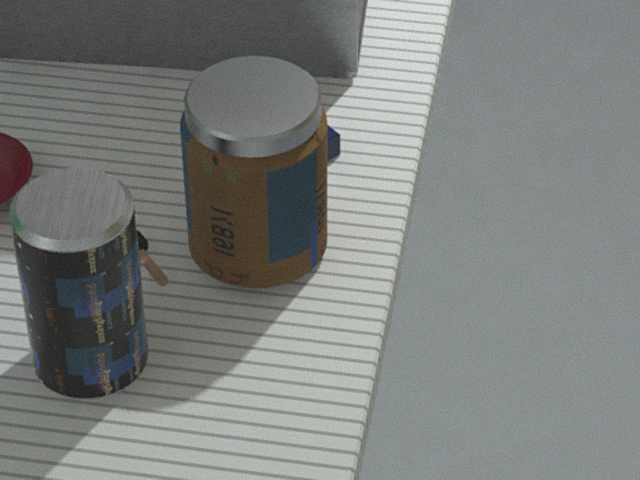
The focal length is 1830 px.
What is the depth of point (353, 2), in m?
1.177
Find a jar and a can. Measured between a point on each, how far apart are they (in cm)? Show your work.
Jar: pixel (255, 171), depth: about 102.2 cm
Can: pixel (80, 282), depth: about 96.1 cm
Gap across the image: about 10.9 cm
Depth gap = 102.2 - 96.1 = 6.1 cm
Total distance = sqrt(gap across the image^2 + depth gap^2) = sqrt(10.9^2 + 6.1^2) = 12.5 cm
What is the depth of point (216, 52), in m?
1.232
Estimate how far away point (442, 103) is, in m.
2.400
